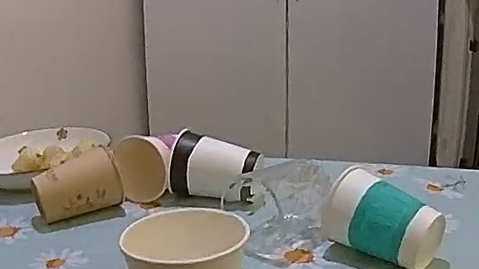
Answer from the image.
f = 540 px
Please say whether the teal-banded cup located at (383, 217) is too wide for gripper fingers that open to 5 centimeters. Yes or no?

Yes

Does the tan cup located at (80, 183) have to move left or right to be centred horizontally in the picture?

Right

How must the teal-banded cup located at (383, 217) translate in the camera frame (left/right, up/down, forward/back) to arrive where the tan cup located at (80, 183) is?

Left 28.5 centimeters, up 3.5 centimeters, forward 9.8 centimeters

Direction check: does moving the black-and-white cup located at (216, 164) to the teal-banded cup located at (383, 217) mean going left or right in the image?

Right

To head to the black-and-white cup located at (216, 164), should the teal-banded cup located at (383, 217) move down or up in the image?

Up

